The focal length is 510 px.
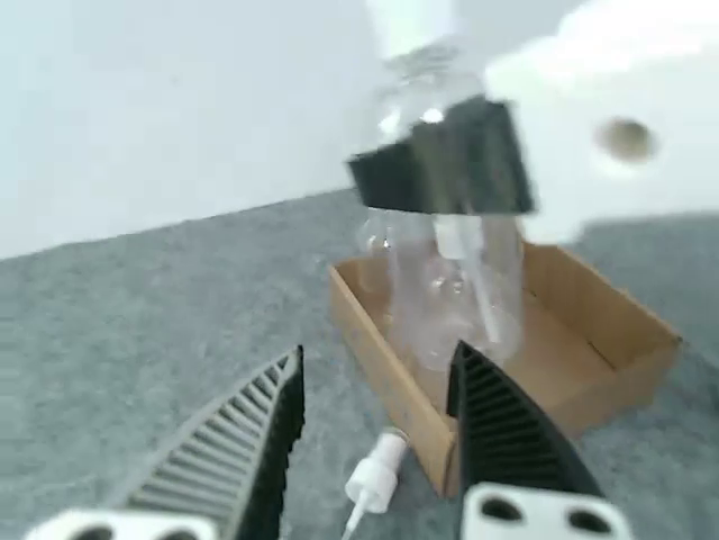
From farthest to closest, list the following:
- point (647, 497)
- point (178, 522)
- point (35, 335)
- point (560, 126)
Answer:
point (35, 335) > point (647, 497) > point (560, 126) > point (178, 522)

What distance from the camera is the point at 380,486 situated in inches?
9.63

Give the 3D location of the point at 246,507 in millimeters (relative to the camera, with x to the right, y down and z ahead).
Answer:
(-17, 36, 78)

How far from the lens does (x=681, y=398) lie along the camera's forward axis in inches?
11.03

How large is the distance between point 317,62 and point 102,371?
29.7 centimetres

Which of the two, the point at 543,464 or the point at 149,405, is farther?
the point at 149,405

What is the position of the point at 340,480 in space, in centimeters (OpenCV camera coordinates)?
(-0.9, 10.7, 26.2)

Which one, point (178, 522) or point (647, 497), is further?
point (647, 497)

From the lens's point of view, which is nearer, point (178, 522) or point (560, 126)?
point (178, 522)

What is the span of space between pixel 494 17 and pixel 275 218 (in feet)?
0.87

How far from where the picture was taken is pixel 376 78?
45.7 cm

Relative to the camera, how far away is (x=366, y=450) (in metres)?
0.27

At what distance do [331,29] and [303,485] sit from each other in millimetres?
351

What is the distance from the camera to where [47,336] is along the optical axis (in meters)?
0.35

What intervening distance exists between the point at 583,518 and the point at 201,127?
436mm

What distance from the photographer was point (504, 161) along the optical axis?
11.6 cm

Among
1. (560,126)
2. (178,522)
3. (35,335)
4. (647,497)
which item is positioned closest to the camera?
(178,522)

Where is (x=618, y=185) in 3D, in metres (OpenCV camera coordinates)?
(0.052, -0.018, 0.102)

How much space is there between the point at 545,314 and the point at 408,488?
0.513 feet

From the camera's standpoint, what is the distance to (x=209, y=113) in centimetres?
43.6

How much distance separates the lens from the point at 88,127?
0.42m

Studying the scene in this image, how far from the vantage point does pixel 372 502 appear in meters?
0.25

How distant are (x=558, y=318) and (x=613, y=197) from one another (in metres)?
0.26
